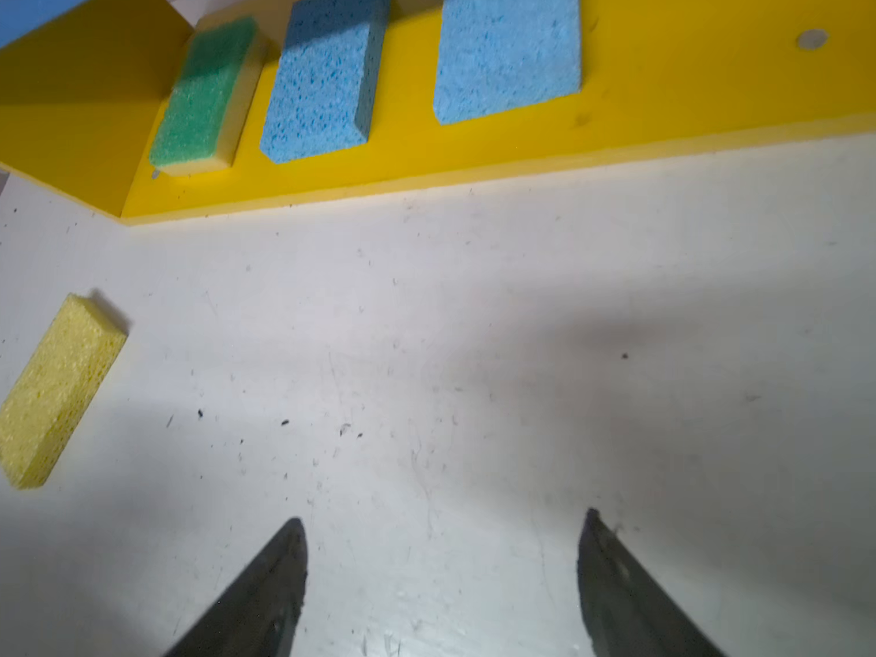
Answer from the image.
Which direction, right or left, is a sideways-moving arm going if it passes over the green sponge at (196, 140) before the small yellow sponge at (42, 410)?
Left.
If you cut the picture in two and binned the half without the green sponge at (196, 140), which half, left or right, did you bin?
Right.
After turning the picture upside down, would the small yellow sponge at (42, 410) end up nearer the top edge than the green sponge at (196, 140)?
Yes.
